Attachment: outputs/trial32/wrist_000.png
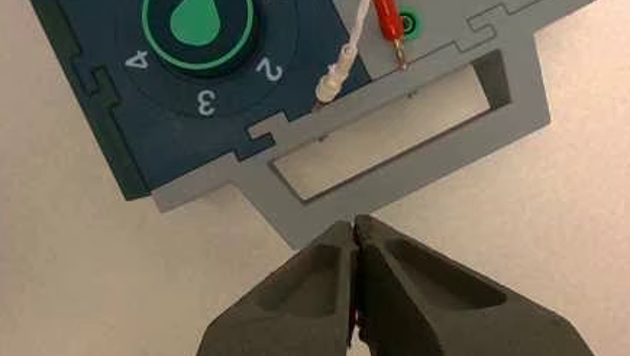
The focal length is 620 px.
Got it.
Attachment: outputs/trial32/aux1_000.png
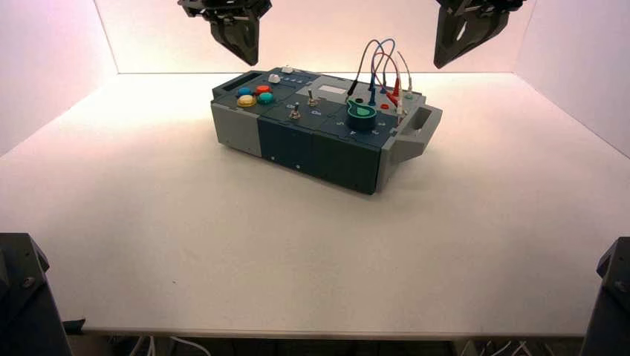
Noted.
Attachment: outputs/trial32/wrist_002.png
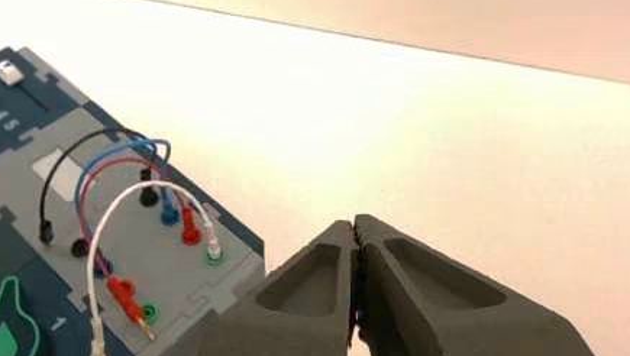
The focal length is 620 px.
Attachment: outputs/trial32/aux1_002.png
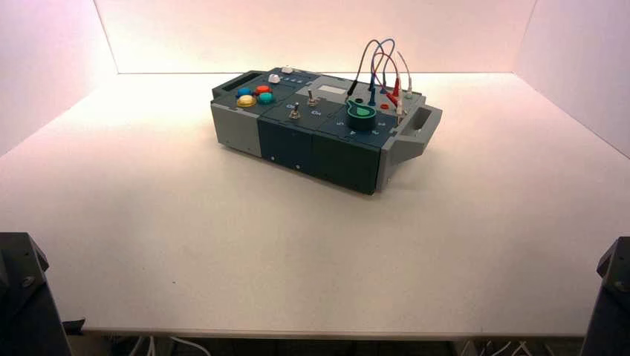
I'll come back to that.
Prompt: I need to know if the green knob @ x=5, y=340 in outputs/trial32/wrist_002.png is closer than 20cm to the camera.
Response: No

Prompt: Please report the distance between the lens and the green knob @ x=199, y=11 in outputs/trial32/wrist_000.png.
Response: 22.3cm

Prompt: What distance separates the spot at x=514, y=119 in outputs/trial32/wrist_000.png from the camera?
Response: 24.6cm

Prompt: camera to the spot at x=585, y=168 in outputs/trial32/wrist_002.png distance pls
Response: 58.9cm

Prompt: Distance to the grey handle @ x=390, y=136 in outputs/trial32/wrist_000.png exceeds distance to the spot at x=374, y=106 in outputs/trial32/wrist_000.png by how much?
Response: 8.7cm

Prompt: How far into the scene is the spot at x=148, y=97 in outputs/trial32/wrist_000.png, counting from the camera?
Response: 24.4cm

